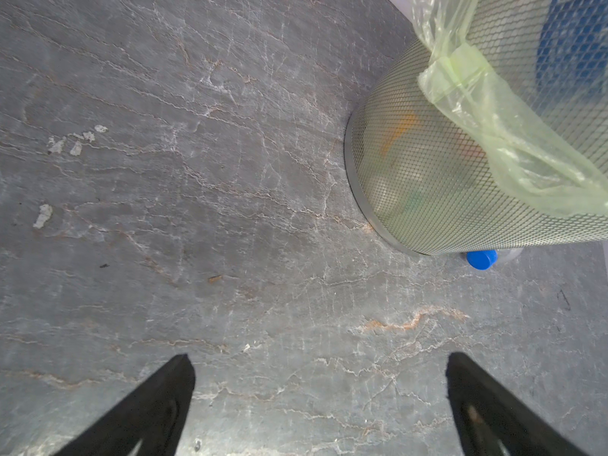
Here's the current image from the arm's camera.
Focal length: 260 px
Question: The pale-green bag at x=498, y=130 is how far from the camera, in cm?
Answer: about 13.9 cm

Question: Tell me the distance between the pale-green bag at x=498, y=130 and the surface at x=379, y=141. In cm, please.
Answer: about 11.9 cm

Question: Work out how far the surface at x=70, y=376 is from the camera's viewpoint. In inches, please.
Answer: about 6.5 in

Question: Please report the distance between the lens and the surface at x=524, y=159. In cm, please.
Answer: about 13.5 cm

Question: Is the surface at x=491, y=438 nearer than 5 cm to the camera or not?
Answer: no

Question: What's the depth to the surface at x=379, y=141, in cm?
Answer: about 24.9 cm

